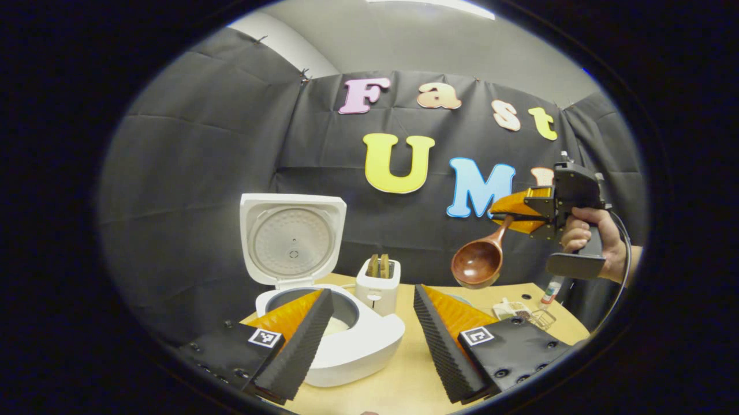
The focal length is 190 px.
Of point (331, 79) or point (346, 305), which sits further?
point (331, 79)

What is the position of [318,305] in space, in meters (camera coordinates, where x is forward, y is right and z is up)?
(0.112, -0.036, -0.078)

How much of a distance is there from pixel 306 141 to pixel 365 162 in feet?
1.259

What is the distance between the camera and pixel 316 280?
2.554 feet

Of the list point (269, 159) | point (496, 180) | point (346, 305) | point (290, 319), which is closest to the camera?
point (290, 319)

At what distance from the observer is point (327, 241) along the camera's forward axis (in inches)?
18.39

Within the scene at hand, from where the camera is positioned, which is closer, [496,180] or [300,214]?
[300,214]

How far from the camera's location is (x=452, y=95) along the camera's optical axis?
776mm

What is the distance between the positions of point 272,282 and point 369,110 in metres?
1.016

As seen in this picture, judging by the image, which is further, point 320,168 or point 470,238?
point 320,168

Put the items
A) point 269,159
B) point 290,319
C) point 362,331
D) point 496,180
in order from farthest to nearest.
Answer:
point 269,159 > point 496,180 > point 362,331 > point 290,319

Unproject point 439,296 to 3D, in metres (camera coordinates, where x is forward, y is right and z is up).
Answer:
(0.116, 0.052, -0.074)

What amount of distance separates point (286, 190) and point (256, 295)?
72.5 cm

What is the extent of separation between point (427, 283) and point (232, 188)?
3.597ft

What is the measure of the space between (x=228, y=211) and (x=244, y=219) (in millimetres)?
553

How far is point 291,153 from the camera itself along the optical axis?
947 millimetres

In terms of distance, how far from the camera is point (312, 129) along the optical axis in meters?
0.940

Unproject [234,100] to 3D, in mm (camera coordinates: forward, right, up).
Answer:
(558, -664, 609)

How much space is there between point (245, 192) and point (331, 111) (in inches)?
27.83

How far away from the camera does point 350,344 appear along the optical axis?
22.8 centimetres

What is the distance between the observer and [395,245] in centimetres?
86.2

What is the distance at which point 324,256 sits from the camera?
478mm

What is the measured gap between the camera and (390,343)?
9.02 inches
